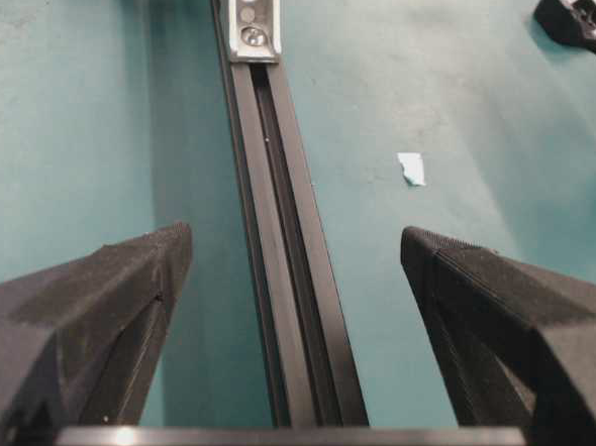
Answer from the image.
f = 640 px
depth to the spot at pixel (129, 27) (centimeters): 28.5
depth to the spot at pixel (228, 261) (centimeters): 21.9
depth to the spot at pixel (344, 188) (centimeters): 25.2
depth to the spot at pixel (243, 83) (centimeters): 22.3
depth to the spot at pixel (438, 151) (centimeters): 27.6
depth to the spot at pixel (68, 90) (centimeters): 25.4
